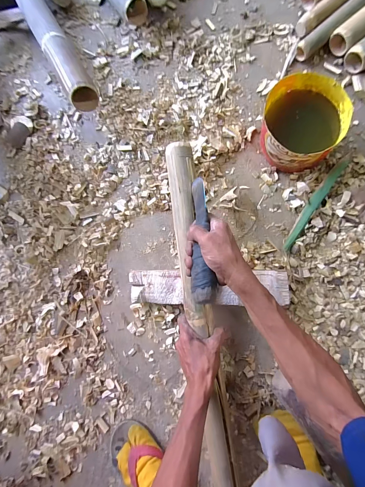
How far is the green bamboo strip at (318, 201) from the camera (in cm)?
51.2
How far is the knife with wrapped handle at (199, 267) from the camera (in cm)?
38.4
